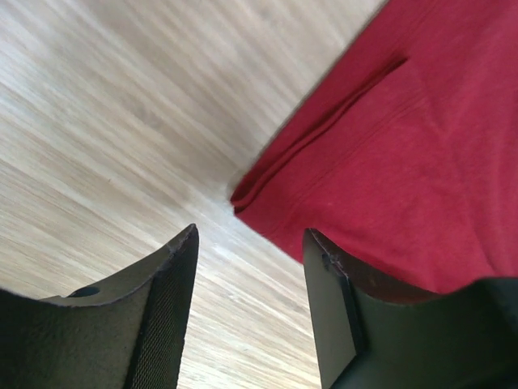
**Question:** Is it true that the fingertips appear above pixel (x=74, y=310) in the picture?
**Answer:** yes

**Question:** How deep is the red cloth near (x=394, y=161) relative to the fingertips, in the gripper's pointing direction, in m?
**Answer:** 0.050

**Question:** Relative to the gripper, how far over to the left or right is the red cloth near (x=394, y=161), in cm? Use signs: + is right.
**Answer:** 8.1

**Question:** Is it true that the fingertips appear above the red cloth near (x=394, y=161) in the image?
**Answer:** no

